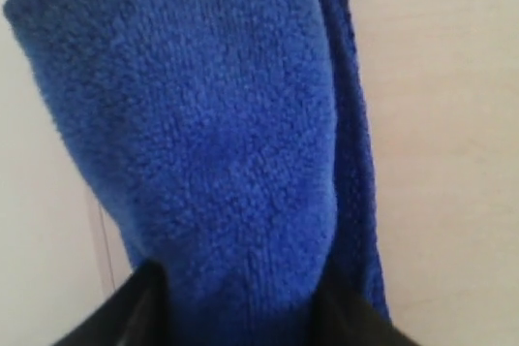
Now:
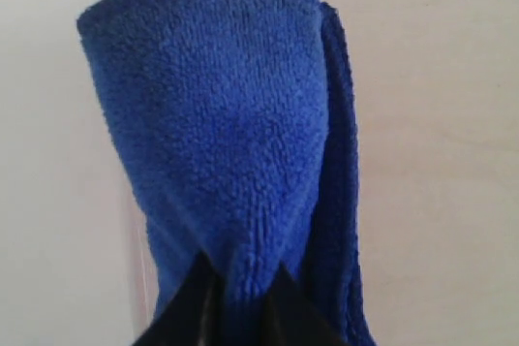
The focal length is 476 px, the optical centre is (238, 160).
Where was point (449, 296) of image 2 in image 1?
out of view
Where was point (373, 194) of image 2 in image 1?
[416, 181]
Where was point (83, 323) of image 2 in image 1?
out of view
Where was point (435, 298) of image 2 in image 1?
[502, 316]
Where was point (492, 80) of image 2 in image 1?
out of view
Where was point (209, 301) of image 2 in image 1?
on the gripper
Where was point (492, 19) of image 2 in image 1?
out of view
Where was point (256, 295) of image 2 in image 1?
on the gripper
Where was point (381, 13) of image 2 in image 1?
out of view
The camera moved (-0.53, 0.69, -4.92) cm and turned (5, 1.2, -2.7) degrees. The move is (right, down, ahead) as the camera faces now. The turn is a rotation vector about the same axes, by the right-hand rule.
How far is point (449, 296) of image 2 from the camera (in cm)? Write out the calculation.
Match in image 1: out of view, so can't triangulate
Depth by eye ≈ 18.2 cm
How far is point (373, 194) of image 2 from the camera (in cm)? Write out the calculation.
Match in image 1: (416, 181)
Lens distortion: small
With the camera's turn undone = (416, 181) rotated by (-5, -1.2, 2.7) degrees = (404, 231)
Disparity in y = 231 - 194 = 37 px
Pixels from centre = 231 - 160 = 71 px
Depth = (focal length * move down - pixels from centre * move ahead) / disparity = (476 * 0.69 - 71 * (-4.92)) / 37 = (328.44 - (-349.32)) / 37 = 677.76 / 37 = 18.3 cm
